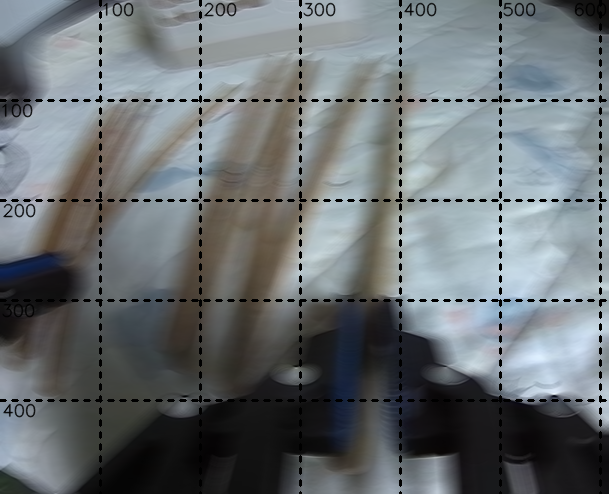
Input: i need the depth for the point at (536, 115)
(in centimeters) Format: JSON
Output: {"result_cm": 17.2}
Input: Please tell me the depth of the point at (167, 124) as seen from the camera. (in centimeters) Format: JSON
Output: {"result_cm": 24.2}
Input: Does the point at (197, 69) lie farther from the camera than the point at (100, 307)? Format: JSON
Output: {"result": true}
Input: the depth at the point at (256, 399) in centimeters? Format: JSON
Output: {"result_cm": 7.0}
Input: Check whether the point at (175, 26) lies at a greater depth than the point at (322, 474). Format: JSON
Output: {"result": true}
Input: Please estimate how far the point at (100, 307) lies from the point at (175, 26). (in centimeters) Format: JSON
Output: {"result_cm": 25.6}
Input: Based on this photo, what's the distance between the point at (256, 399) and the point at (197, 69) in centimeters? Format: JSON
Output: {"result_cm": 30.8}
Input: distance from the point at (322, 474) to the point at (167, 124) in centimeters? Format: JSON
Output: {"result_cm": 23.9}
